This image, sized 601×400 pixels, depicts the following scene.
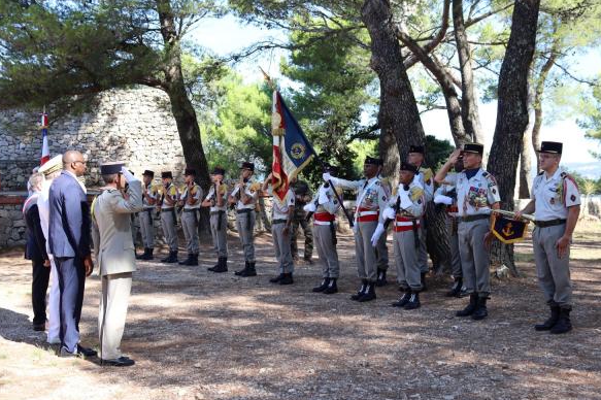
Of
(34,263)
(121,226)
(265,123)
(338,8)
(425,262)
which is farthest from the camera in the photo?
(265,123)

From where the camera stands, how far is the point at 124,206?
5504mm

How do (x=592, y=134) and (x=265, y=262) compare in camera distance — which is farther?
(x=592, y=134)

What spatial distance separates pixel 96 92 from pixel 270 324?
10.0 meters

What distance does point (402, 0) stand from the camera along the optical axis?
14.2 metres

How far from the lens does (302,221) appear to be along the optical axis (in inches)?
494

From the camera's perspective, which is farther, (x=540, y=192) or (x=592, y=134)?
(x=592, y=134)

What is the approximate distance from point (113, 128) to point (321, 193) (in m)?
18.7

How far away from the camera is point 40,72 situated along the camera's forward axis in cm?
1351

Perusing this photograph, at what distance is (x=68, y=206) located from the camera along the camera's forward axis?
230 inches

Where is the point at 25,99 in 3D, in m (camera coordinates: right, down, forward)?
(-5.96, -2.18, 14.09)

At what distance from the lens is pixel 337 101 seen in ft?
77.0

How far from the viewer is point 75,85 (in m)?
14.4

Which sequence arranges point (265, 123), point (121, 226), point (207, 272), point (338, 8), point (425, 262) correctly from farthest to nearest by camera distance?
point (265, 123) > point (338, 8) > point (207, 272) > point (425, 262) > point (121, 226)

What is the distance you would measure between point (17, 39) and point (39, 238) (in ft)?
25.5

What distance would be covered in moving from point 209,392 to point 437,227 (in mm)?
5608

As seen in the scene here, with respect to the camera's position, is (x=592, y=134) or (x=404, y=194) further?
(x=592, y=134)

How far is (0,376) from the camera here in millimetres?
5276

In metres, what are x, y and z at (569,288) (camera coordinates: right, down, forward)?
(2.67, 0.87, 6.48)

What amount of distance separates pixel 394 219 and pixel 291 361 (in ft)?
9.60

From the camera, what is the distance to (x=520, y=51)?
9338mm

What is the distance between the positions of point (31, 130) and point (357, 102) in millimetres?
11529

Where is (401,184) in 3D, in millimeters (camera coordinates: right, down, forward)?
(1238, -196, 7999)
